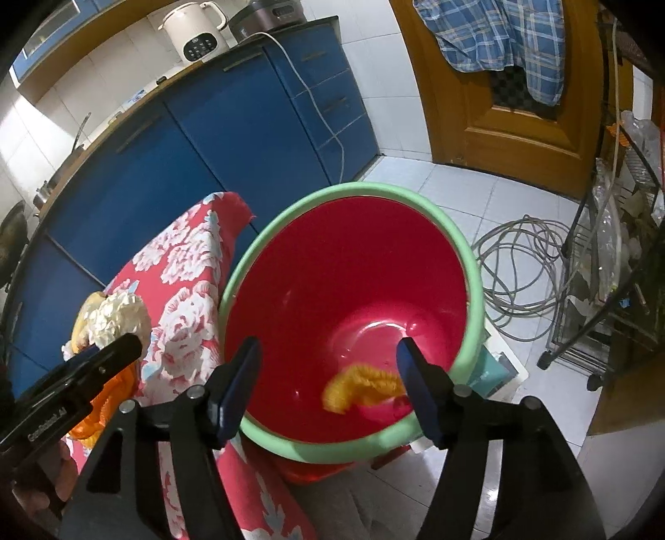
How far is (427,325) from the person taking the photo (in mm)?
379

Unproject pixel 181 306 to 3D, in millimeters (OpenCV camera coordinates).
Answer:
(-159, 33, 238)

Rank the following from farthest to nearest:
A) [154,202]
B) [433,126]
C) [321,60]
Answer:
[433,126] → [321,60] → [154,202]

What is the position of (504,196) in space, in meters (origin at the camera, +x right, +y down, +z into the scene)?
(0.699, -0.318, 0.819)

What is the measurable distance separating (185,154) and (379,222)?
2.061 ft

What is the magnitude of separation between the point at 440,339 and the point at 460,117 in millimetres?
900

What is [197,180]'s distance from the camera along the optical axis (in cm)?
63.9

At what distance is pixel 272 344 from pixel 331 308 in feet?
0.389

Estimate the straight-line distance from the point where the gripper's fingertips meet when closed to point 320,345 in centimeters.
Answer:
29.1

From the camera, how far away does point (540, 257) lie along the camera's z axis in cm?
63.1

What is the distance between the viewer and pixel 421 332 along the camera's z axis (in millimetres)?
385

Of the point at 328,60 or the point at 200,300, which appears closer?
the point at 200,300

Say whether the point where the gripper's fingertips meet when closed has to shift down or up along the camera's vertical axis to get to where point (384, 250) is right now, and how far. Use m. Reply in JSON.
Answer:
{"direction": "up", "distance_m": 0.066}

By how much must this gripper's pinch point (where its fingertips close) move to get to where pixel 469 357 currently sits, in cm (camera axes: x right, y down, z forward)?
(8.3, 1.3, 0.3)

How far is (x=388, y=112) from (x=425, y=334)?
3.437 ft

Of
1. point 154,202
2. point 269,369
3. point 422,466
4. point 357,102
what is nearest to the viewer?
point 269,369

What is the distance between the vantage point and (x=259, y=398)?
0.218m

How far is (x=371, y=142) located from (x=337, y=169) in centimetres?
29.0

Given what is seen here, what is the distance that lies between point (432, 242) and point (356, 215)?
0.088 m

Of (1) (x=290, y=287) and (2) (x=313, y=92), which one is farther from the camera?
(2) (x=313, y=92)

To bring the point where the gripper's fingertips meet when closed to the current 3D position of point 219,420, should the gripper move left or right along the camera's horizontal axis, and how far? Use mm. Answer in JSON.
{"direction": "left", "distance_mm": 36}

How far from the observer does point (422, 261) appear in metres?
0.270

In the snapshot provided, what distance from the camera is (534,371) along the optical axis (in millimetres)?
483

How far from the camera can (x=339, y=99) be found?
89.1 centimetres

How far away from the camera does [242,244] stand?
2.762ft

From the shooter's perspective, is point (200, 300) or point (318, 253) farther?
point (318, 253)

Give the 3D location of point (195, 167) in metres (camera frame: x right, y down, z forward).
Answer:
(-0.390, -0.312, 0.618)
